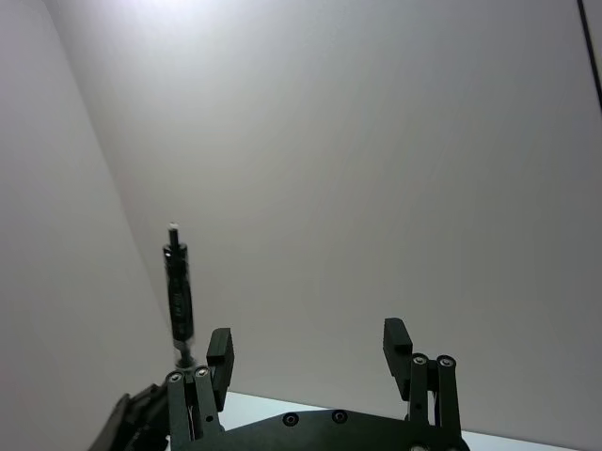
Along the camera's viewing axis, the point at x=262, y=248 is 69.5 cm out.
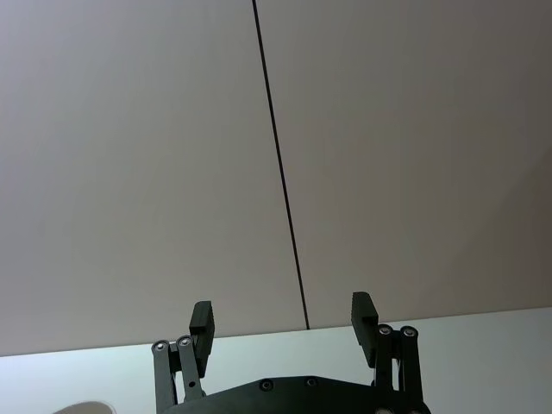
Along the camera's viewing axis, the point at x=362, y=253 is 51.1 cm out.
